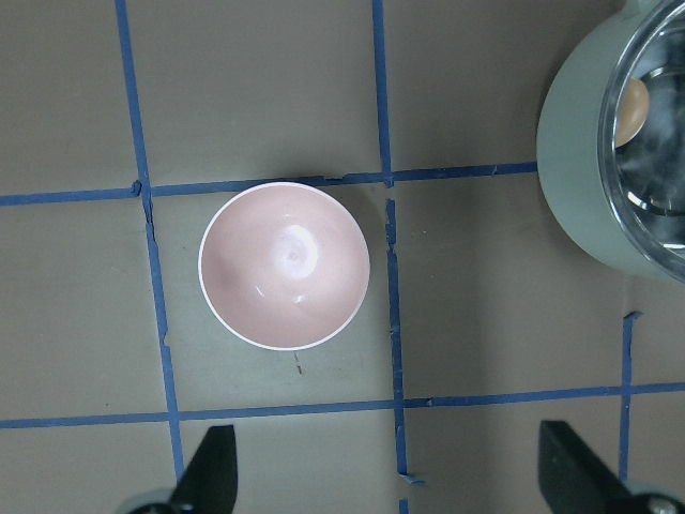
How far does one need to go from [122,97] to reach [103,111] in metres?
0.023

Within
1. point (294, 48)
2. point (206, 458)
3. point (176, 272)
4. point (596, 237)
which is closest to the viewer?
point (206, 458)

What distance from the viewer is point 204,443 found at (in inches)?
5.24

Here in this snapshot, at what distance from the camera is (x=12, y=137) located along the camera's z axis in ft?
1.584

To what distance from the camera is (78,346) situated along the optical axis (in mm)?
518

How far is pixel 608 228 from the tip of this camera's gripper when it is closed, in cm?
31.0

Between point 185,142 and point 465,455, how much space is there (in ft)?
1.431

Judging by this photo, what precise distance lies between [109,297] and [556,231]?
458mm

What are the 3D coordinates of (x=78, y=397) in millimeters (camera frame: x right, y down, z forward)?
(-284, 148, 528)

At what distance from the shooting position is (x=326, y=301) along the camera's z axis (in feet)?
1.585

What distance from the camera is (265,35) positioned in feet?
1.531

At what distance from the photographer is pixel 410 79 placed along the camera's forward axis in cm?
47.3

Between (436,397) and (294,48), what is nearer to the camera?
(294,48)

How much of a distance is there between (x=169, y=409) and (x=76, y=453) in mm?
117

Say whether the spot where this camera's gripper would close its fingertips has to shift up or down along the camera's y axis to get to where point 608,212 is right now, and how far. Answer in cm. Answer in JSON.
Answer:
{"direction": "up", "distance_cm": 9.2}

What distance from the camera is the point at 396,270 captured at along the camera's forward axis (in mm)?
504

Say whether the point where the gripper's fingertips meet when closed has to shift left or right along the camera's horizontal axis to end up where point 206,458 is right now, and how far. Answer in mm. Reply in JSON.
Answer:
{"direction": "left", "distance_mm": 48}

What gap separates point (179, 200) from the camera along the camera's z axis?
494 millimetres

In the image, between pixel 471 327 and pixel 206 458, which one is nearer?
pixel 206 458

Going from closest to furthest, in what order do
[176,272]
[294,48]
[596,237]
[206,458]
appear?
1. [206,458]
2. [596,237]
3. [294,48]
4. [176,272]

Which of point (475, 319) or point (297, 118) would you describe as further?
point (475, 319)

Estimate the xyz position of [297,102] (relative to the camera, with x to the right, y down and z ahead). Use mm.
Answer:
(-46, -151, 477)

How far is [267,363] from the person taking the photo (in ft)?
1.710

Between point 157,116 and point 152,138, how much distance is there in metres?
0.022

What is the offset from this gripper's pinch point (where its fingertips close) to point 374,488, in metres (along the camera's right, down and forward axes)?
(0.019, 0.195, 0.384)

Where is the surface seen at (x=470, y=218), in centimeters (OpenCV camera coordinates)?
(12.5, -4.0, 49.5)

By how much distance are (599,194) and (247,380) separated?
0.376 metres
